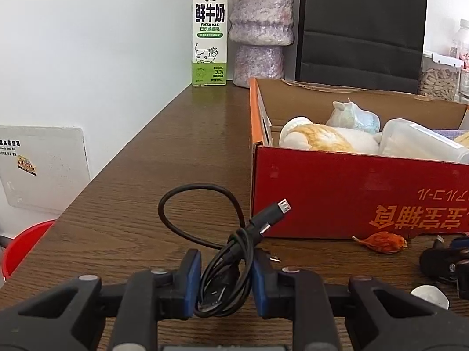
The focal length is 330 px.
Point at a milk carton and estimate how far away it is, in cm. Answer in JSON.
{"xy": [209, 31], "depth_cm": 63.7}
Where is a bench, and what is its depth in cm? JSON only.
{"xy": [150, 154], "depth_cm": 37.3}
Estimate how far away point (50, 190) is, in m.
1.027
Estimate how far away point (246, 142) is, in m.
0.410
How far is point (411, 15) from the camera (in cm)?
53.2
